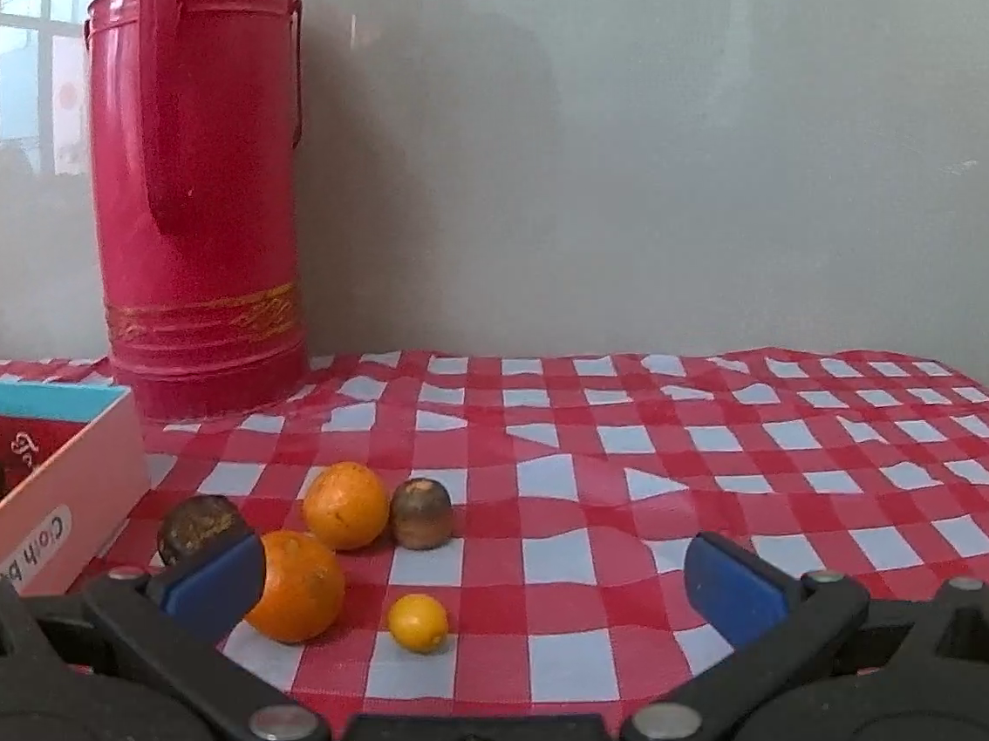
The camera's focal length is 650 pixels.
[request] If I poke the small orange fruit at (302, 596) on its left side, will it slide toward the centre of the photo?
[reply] Yes.
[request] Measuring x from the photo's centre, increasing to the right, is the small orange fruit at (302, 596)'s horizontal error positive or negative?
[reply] Negative.
